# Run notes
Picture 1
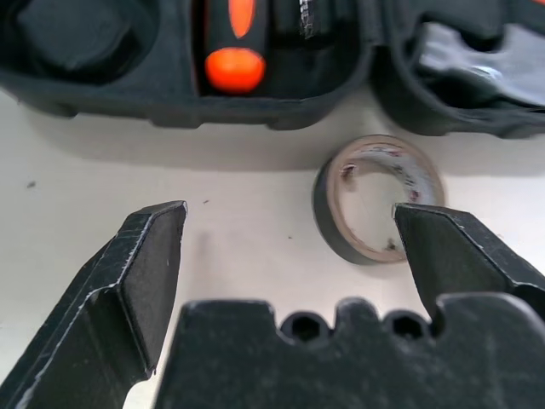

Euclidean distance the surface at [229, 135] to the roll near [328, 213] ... 5.0 centimeters
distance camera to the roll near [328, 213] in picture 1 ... 12.8 centimeters
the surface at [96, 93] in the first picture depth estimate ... 10.3 centimeters
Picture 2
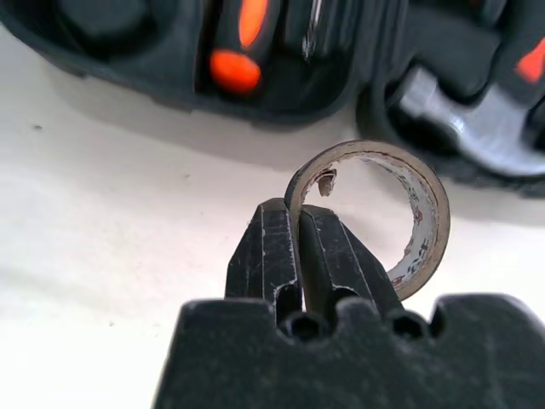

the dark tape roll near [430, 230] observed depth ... 10.4 centimeters
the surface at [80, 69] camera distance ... 11.8 centimeters
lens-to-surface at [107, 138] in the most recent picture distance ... 14.1 centimeters
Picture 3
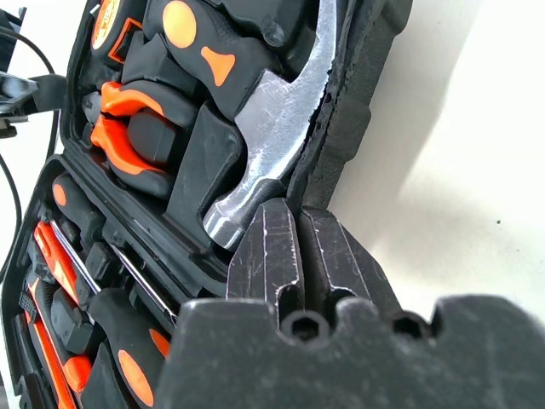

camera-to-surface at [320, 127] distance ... 9.8 centimeters
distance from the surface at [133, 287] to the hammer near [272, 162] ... 10.9 centimeters
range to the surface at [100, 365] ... 16.3 centimeters
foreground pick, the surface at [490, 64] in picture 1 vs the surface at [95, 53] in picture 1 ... the surface at [95, 53] in picture 1
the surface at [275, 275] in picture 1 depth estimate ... 12.7 centimeters
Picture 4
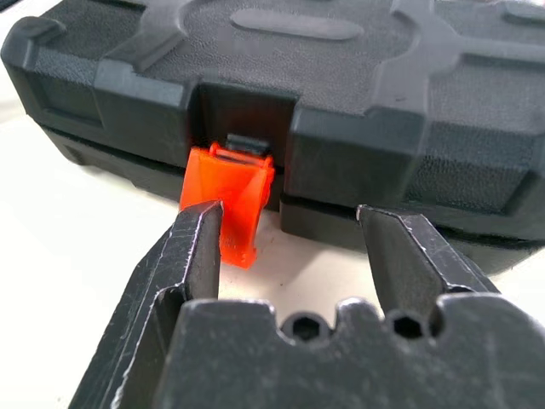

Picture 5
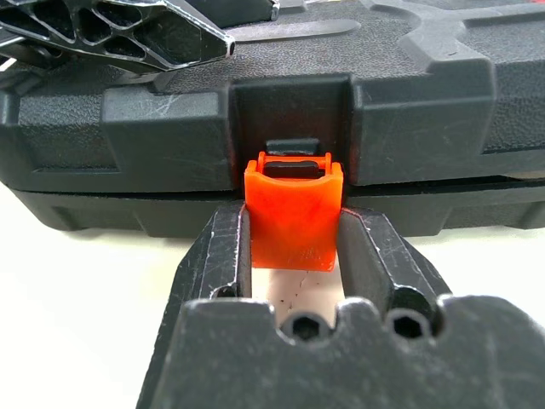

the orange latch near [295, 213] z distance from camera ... 9.6 centimeters
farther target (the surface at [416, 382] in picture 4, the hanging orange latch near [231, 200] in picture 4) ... the hanging orange latch near [231, 200] in picture 4
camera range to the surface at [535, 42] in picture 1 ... 14.5 centimeters
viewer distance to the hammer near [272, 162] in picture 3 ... 11.6 centimeters
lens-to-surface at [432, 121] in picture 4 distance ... 9.2 centimeters
